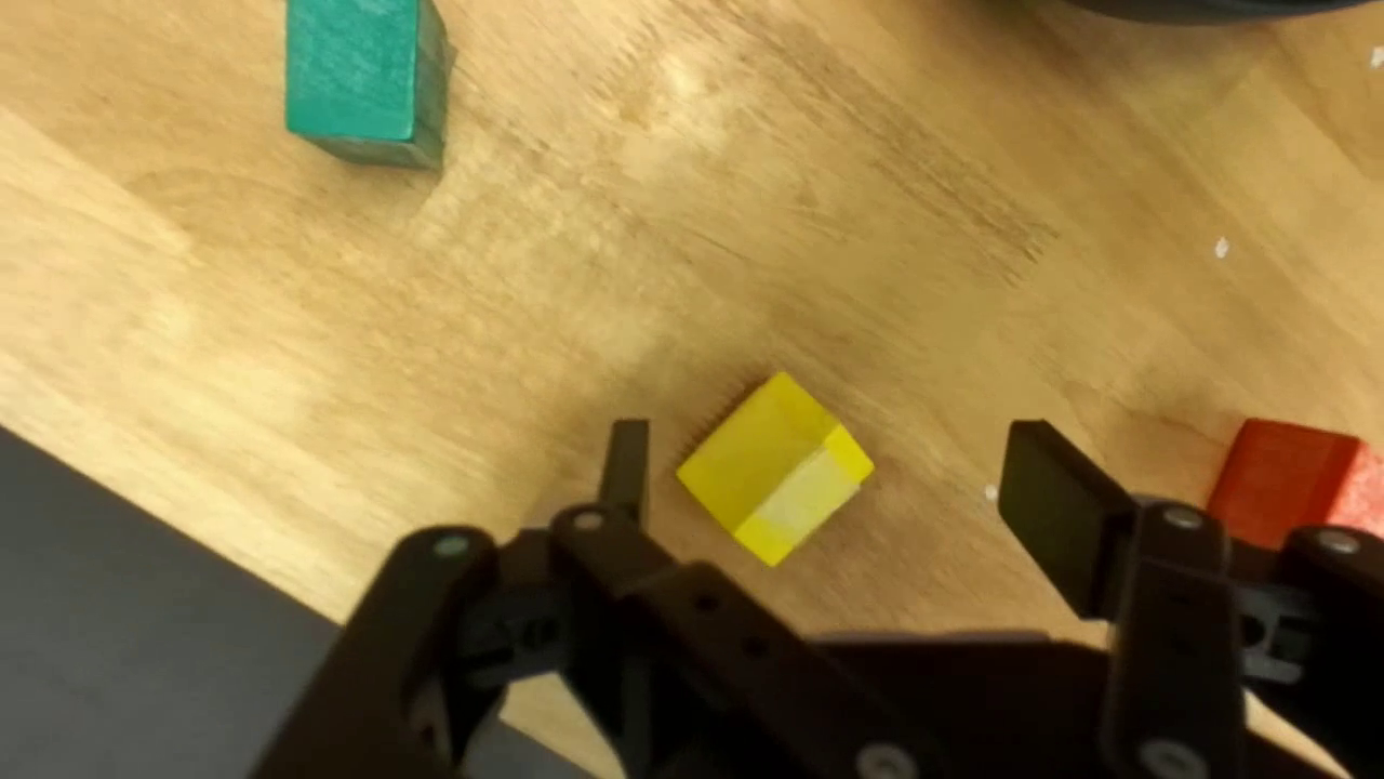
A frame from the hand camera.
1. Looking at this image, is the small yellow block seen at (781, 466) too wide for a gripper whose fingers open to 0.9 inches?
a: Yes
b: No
a: Yes
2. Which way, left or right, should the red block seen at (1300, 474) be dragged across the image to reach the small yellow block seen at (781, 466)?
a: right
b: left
b: left
